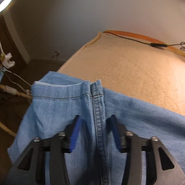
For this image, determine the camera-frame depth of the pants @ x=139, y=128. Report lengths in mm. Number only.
97
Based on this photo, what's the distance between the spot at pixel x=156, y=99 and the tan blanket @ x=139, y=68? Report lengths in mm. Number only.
81
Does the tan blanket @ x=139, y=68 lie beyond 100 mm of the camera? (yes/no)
Yes
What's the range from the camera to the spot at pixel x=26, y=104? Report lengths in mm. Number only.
592
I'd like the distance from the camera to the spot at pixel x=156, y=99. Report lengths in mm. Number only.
120
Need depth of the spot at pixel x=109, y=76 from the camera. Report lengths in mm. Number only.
166
